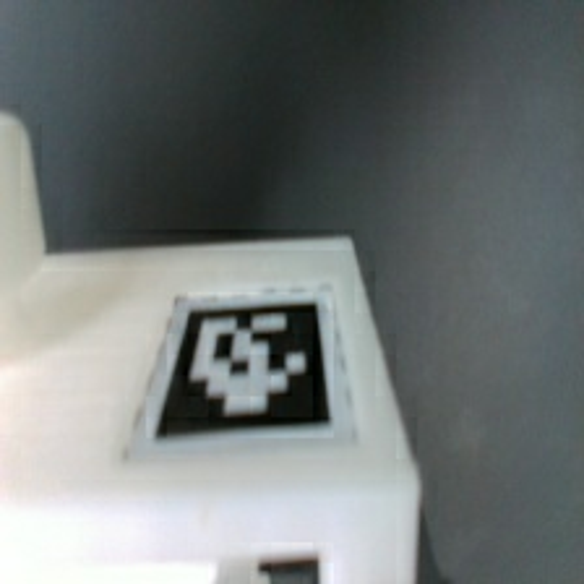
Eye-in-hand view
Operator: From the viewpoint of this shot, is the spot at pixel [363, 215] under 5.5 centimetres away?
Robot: No
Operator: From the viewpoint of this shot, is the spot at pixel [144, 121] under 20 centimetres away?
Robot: Yes
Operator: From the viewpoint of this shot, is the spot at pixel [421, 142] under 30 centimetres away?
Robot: Yes
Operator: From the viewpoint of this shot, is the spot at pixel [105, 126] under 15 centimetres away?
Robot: Yes
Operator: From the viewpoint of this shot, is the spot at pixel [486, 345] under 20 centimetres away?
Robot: Yes
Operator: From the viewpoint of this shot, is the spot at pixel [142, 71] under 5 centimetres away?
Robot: No
